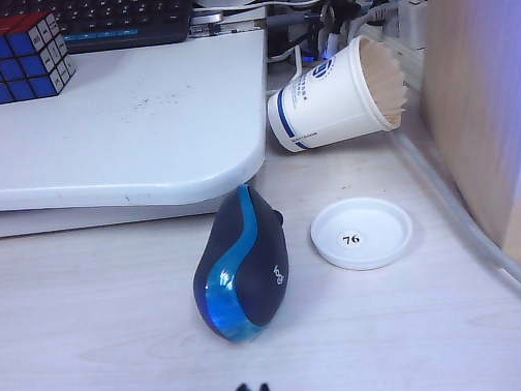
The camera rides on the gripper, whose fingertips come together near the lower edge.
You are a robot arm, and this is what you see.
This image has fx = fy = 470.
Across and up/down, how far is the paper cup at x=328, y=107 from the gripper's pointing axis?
right 24 millimetres and down 41 millimetres

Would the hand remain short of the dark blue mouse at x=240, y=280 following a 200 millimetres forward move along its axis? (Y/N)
N

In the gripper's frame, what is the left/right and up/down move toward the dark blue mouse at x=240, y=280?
left 24 millimetres and down 74 millimetres

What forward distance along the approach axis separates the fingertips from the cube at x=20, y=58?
about 336 millimetres

